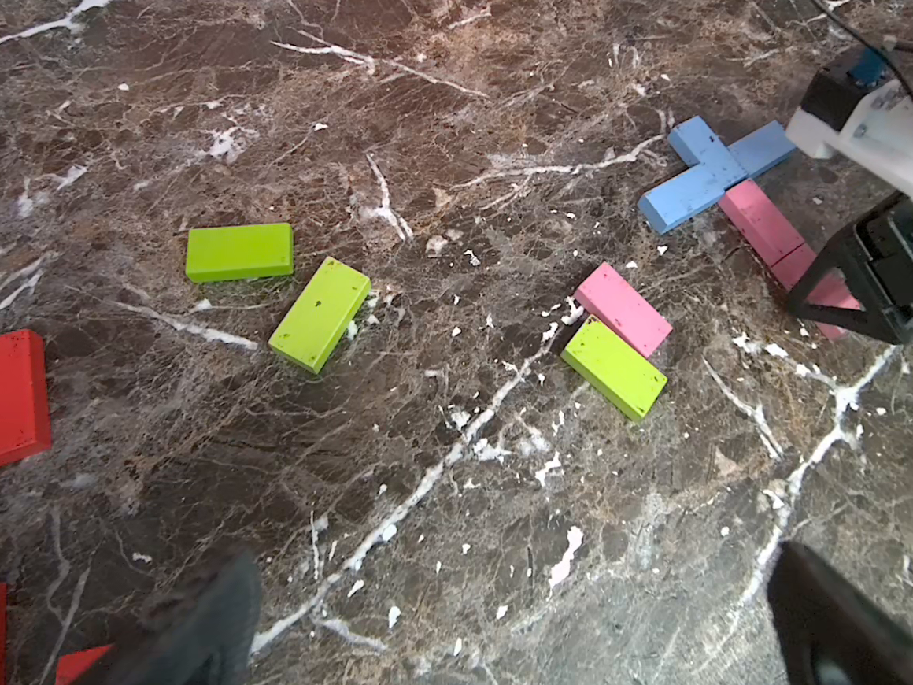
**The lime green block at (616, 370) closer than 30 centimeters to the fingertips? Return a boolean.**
True

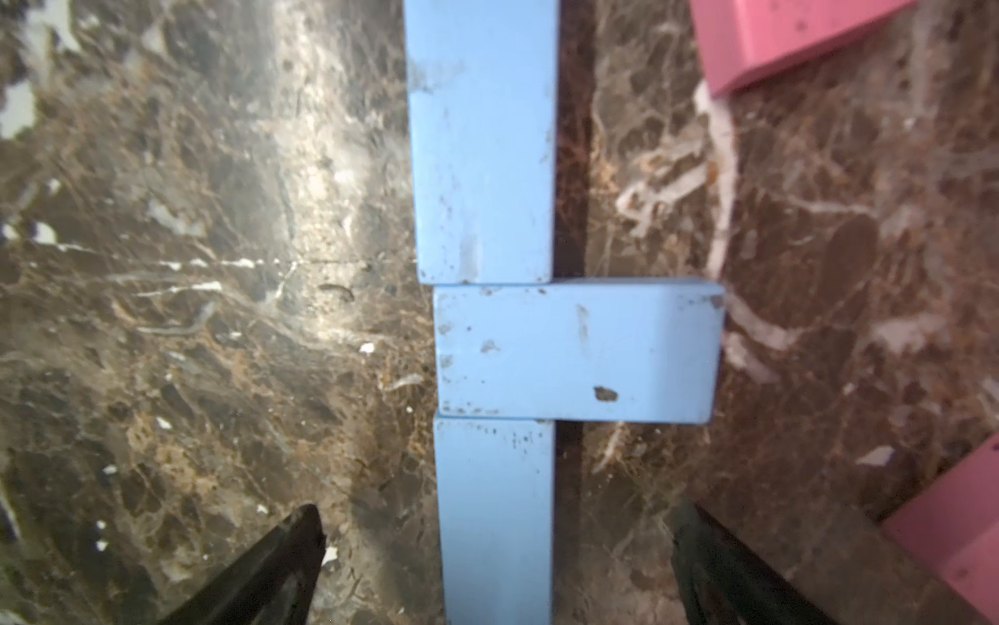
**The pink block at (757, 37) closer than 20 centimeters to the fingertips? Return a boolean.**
True

